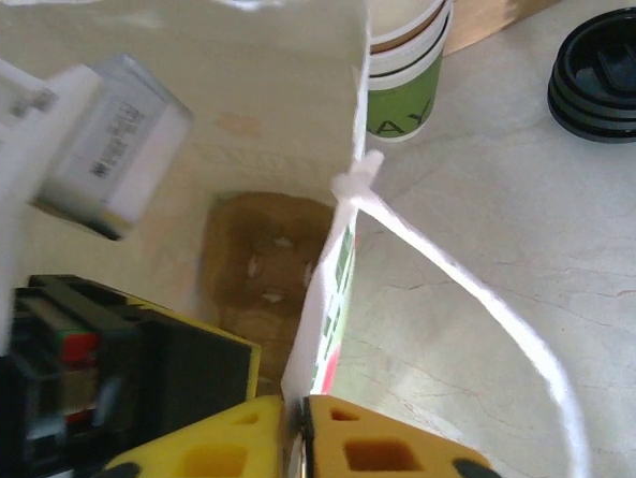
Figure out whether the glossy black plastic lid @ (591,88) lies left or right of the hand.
Right, I think.
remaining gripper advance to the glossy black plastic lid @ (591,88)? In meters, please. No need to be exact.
0.25 meters more.
